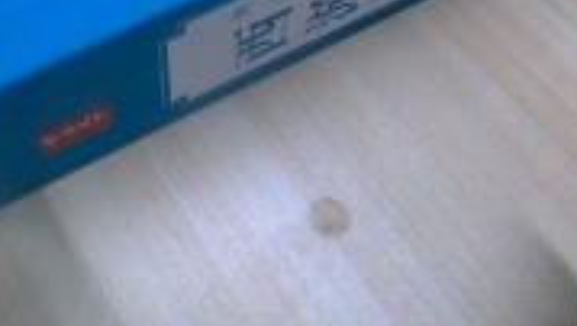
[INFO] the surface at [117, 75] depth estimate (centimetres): 9.3
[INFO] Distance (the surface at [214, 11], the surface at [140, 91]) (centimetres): 1.6
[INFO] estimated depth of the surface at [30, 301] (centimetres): 9.8
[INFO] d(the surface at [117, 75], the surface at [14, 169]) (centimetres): 2.1
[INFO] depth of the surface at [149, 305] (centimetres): 10.0
